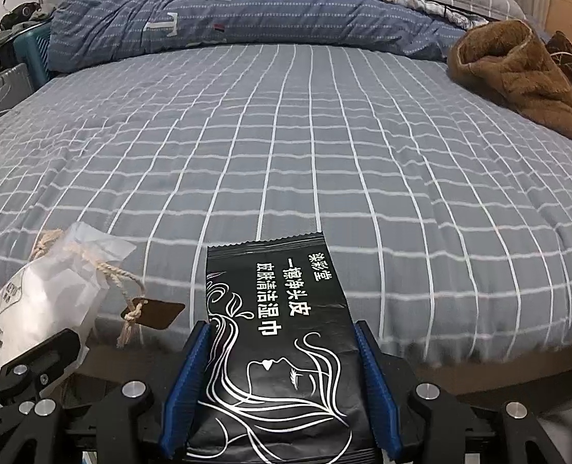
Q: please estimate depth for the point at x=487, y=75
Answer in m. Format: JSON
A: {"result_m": 0.556}
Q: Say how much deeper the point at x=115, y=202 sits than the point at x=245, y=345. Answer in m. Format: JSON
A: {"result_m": 0.200}
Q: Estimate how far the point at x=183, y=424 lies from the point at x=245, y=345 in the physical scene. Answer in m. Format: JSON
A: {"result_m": 0.037}
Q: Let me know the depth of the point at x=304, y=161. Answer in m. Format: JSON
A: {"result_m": 0.351}
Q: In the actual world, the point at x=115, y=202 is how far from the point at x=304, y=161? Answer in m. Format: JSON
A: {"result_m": 0.213}
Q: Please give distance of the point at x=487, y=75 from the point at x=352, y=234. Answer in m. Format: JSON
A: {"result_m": 0.626}
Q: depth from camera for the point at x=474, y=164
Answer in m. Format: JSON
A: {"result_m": 0.368}
